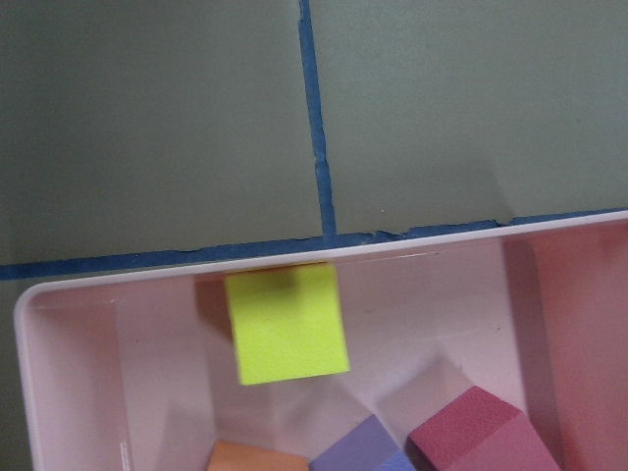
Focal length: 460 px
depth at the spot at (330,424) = 31.9 cm
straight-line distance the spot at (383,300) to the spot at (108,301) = 18.6 cm
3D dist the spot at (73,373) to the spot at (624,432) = 33.7 cm
